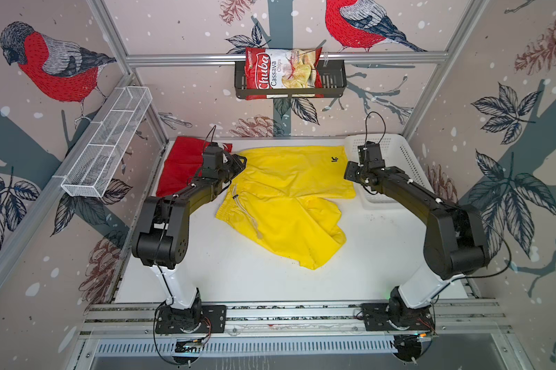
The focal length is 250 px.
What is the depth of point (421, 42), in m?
0.942
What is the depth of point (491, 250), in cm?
79.2
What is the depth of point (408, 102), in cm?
114.7
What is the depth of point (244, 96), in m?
0.950
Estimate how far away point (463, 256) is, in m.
0.475
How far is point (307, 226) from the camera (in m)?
0.915
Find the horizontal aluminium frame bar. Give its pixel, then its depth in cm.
(329, 59), 93.5 cm
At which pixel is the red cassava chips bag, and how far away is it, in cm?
(266, 69), 90.7 cm
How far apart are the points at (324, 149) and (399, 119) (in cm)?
40.0
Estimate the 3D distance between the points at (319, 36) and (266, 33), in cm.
20.0
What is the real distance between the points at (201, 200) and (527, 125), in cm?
88.2
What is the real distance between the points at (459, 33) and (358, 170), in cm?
60.7
